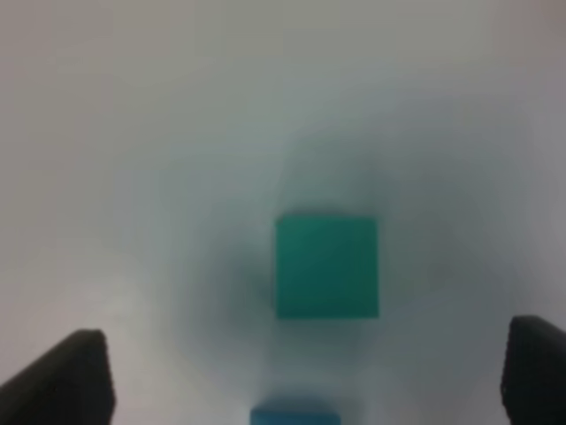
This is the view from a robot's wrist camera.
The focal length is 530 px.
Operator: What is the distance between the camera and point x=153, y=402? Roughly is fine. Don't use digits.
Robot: Twenty-three centimetres
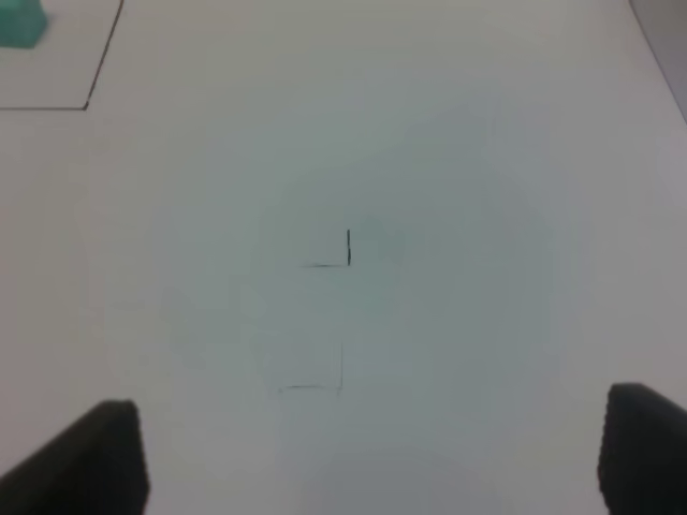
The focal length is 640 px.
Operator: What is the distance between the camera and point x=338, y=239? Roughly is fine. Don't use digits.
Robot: Forty-four centimetres
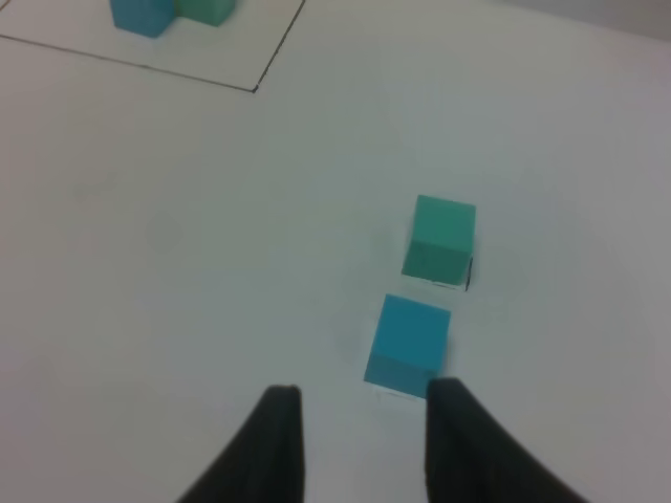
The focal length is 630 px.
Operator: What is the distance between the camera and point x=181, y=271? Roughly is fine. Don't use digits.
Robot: Forty-two centimetres
